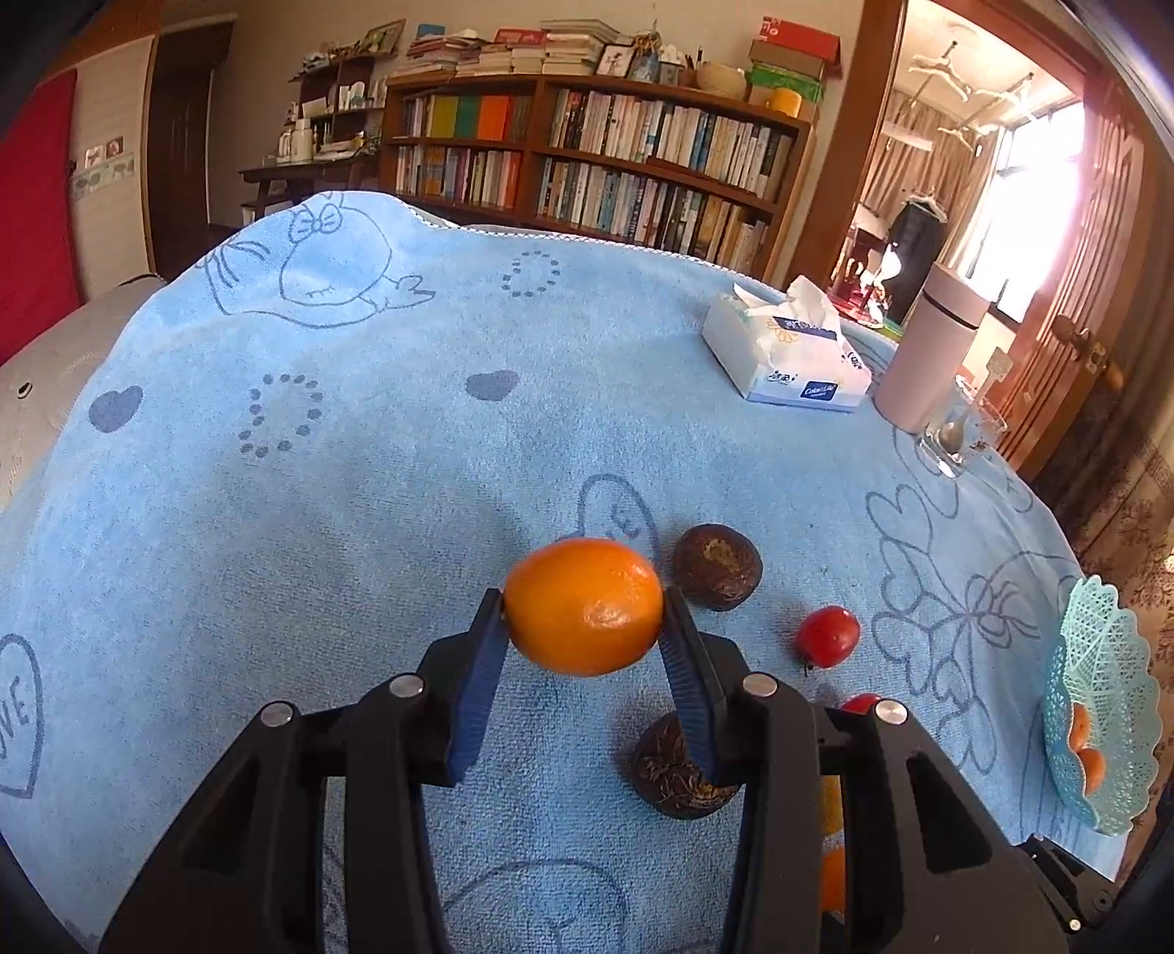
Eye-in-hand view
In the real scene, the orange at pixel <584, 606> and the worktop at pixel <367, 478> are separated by 14 cm, point to point.
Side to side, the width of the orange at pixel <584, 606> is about 4 cm.
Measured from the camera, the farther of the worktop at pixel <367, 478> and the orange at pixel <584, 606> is the worktop.
